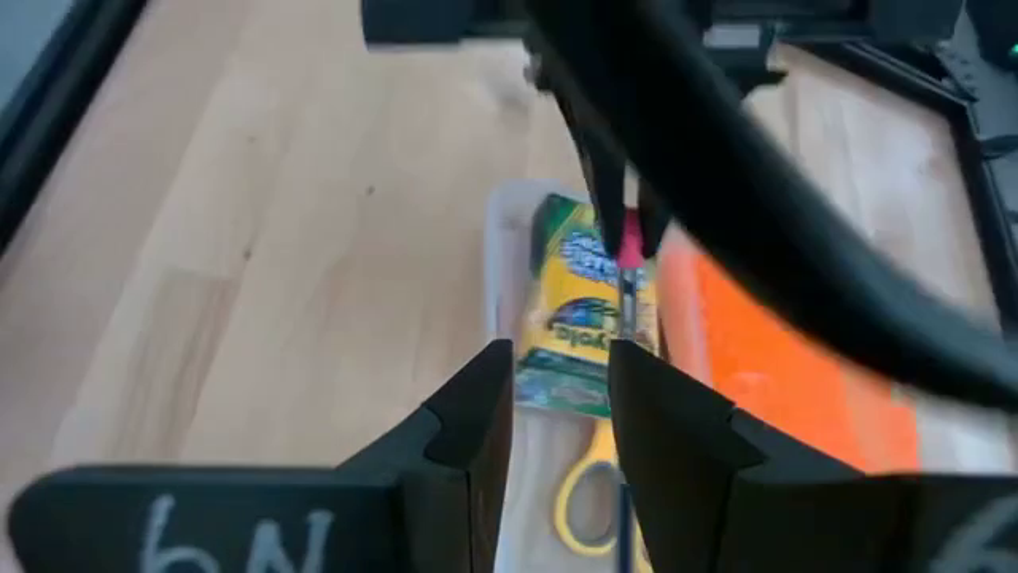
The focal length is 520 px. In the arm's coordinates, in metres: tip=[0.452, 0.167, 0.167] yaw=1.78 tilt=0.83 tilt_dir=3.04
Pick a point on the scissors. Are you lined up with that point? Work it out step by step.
Scissors: pixel (598, 460)
Going straight down, the gripper lands at: (417, 458)
Gap right in the image ≈ 0.096 m
Gap up in the image ≈ 0.001 m
Image right, in the arm's axes = (cos(yaw), sin(yaw)) = (cos(1.78), sin(1.78)) = (-0.208, 0.978)
Image up, in the arm's axes = (-sin(yaw), cos(yaw)) = (-0.978, -0.208)
Move = gap right × image right + gap up × image up = 0.096 × (-0.208, 0.978) + 0.001 × (-0.978, -0.208) = (-0.021, 0.094) m
New position = tip + move = (0.452, 0.167) + (-0.021, 0.094) = (0.431, 0.261) m
Length of the move = √((-0.021)² + 0.094²) = 0.096 m
Lined up (within 0.02 m)? 0.096 ≥ 0.02, so no
